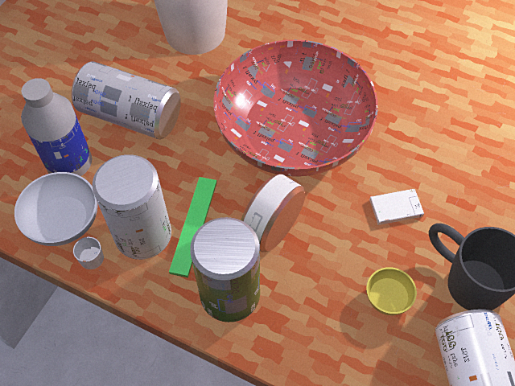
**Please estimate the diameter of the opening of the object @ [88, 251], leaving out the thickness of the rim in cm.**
3 cm

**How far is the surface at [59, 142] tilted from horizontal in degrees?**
90°

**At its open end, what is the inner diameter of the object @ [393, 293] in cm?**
5 cm

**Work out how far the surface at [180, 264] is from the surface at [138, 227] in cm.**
8 cm

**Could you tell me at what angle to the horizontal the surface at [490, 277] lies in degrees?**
0°

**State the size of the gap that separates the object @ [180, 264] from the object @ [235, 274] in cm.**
2 cm

